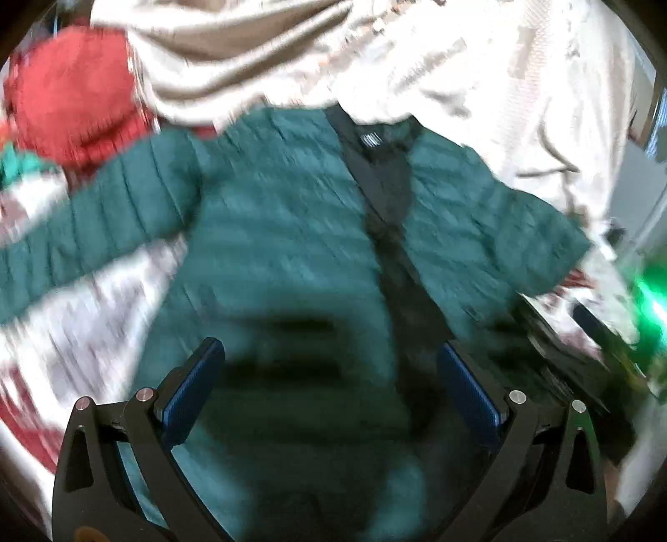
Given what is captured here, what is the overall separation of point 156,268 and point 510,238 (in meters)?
0.51

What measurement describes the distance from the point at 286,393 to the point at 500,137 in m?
0.56

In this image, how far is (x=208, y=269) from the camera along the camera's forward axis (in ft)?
0.75

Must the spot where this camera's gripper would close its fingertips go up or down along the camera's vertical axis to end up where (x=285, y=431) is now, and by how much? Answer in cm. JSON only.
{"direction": "down", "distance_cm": 6.9}

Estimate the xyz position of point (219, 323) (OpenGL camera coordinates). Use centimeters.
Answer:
(-9.1, -4.1, -19.4)

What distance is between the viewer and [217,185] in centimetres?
28.8

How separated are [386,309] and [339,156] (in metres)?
0.24

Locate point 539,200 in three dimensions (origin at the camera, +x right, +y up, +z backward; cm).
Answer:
(38.0, 13.3, -33.8)

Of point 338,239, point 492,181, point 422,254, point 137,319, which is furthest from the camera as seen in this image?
point 492,181

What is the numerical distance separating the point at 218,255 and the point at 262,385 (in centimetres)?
14.1

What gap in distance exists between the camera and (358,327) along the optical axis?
0.22 meters

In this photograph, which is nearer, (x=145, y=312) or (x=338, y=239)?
(x=145, y=312)

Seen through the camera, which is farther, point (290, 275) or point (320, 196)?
point (320, 196)

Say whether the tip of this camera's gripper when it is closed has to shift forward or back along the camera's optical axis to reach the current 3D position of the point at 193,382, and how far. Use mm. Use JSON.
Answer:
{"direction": "back", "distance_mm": 50}

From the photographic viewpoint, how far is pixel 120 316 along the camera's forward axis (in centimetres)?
19.0

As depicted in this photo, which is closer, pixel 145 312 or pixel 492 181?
pixel 145 312

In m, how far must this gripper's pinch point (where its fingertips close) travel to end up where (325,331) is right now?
0.08

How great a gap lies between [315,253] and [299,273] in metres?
0.04

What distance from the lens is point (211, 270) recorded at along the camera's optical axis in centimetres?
22.8

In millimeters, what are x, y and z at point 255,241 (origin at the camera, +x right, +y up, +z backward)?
(-82, 34, -270)

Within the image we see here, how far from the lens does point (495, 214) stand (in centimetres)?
36.4

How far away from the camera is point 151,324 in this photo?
0.18 meters

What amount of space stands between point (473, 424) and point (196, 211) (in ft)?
1.07

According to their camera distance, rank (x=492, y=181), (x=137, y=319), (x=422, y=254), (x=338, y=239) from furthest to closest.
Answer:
(x=492, y=181), (x=422, y=254), (x=338, y=239), (x=137, y=319)

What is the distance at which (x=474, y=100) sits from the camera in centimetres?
37.3

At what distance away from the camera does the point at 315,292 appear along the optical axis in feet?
0.79

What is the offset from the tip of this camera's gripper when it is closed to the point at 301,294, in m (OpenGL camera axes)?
(-0.027, 0.015, -0.105)
